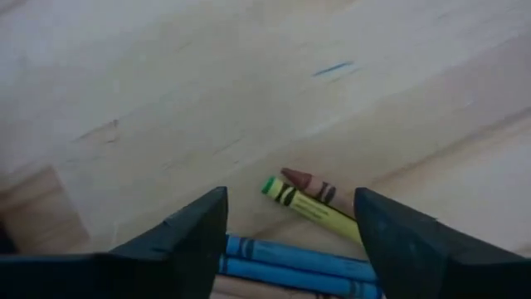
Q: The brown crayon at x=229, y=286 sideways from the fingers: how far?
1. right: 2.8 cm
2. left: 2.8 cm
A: 2
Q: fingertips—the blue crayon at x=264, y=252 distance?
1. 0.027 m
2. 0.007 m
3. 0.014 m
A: 1
